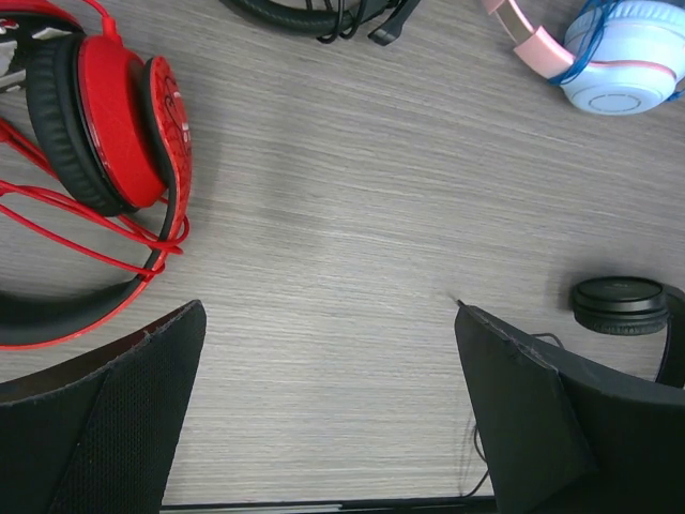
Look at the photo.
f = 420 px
Operator: To get to the headphones at (108, 117) in this view, which way must the black headset at (614, 305) slide, left or right?
A: right B: left
Robot: B
Operator: If someone slid the black headset at (614, 305) over to the headphones at (108, 117), would it travel up or down in the frame?
A: up B: down
Robot: A
Operator: If the black headset at (614, 305) were pushed to the headphones at (108, 117), would it move closer to the viewer or farther from the viewer?
A: farther B: closer
Robot: B
